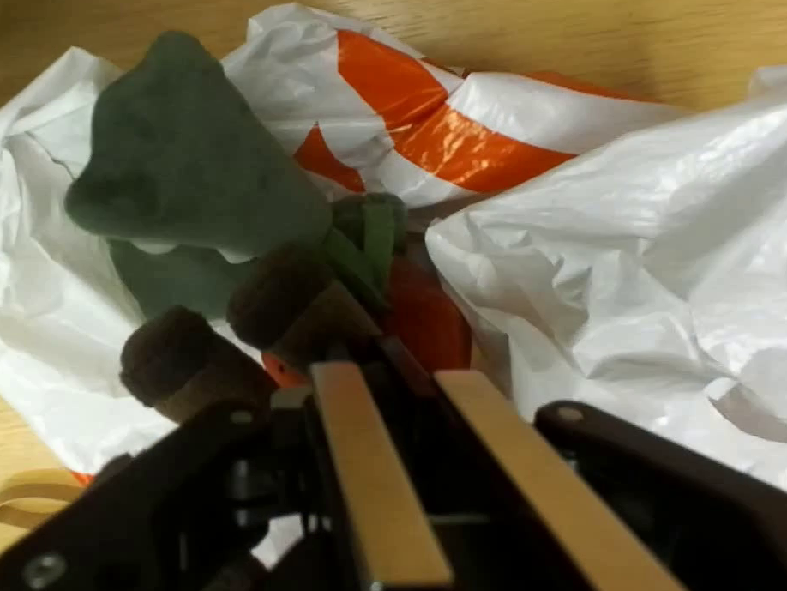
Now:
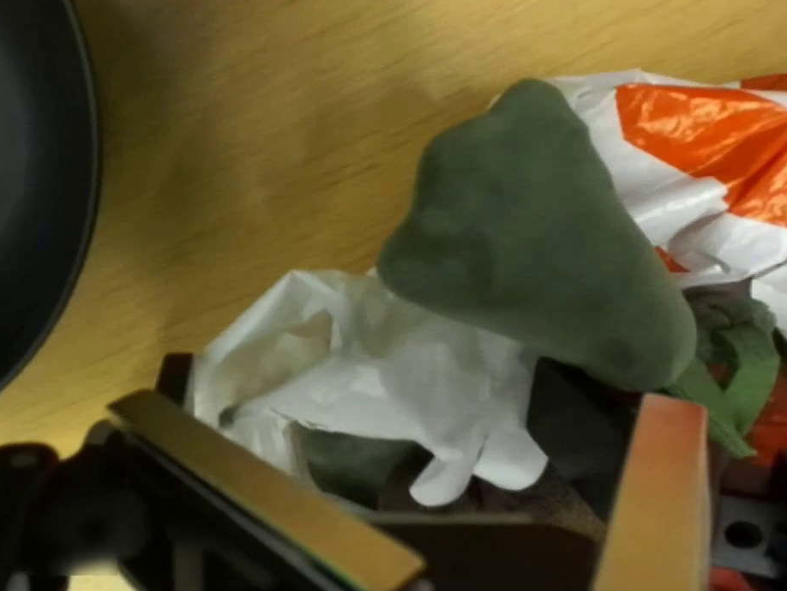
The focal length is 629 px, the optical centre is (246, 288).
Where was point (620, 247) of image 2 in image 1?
[286, 159]
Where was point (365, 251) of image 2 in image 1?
hidden
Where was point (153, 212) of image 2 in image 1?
[23, 39]
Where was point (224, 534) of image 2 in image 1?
on the gripper
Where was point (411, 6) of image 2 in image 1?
out of view
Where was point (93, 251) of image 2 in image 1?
out of view
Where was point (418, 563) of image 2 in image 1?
on the gripper
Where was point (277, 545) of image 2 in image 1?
on the gripper
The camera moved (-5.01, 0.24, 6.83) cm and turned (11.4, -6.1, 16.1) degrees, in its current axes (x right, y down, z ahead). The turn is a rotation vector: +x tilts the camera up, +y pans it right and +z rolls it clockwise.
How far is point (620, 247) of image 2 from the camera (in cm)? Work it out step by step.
Match in image 1: (286, 159)
Lens distortion: small
Without the rotation = (286, 159) rotated by (-11.4, 6.1, -16.1) degrees = (332, 269)
Disparity in x = 332 - 620 = -288 px
Pixels from centre = 332 - 246 = 86 px
Depth = (focal length × move right - pixels from centre × move ahead) / disparity = (629 × (-5.01) - 86 × 6.83) / (-288) = (-3151.29 - 587.38) / (-288) = -3738.67 / (-288) = 13.0 cm
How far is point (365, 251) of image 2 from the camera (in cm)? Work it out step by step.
Match in image 1: hidden, so can't triangulate
Estimated depth ≈ 22.1 cm
